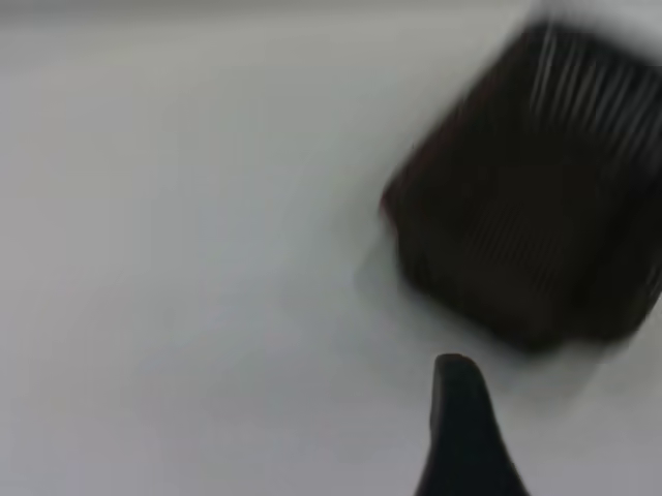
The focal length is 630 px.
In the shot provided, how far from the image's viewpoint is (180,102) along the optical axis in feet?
2.055

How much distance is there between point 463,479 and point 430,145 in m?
0.419

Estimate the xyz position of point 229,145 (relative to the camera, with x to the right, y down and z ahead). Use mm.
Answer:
(-103, -105, 600)

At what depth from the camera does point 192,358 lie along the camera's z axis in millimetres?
487

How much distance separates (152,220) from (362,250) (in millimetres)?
184

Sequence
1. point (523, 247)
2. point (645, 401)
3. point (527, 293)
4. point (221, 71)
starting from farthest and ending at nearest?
1. point (221, 71)
2. point (523, 247)
3. point (527, 293)
4. point (645, 401)

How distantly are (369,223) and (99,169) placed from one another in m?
0.250

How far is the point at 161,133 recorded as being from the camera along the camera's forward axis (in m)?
0.605

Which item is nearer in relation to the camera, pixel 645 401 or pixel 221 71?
pixel 645 401

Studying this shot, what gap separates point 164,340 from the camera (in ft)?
1.619

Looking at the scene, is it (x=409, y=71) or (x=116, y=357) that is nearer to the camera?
(x=116, y=357)

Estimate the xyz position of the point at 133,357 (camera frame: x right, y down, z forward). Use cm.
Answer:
(-15.6, 7.7, 48.6)

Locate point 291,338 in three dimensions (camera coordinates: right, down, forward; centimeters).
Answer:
(-3.7, 6.5, 49.8)

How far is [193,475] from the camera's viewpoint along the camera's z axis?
0.441 metres

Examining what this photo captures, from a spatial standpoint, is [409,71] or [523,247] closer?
[523,247]

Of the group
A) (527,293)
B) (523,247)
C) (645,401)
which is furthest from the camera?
(523,247)

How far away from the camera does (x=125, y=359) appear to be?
48.4cm

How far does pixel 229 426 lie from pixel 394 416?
12.1 centimetres

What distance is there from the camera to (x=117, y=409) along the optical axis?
463mm

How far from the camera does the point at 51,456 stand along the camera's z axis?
1.457 ft

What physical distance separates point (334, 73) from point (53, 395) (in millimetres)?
399

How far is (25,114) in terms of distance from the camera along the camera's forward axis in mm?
611
